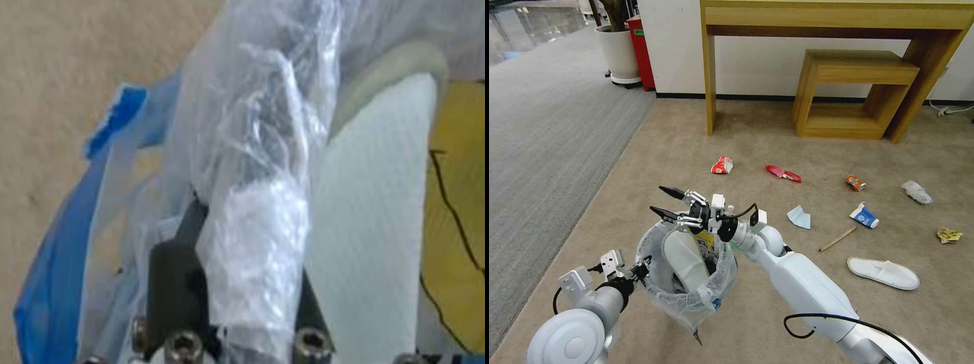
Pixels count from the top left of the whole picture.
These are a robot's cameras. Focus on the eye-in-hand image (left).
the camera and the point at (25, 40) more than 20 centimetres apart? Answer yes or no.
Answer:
Yes.
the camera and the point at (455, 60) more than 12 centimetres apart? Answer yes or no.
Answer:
Yes.
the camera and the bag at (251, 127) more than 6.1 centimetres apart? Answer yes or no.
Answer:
Yes.
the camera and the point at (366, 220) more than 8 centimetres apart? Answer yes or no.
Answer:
Yes.
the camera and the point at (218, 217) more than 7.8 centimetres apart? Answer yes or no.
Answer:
Yes.
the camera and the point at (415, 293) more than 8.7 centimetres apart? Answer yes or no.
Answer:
Yes.
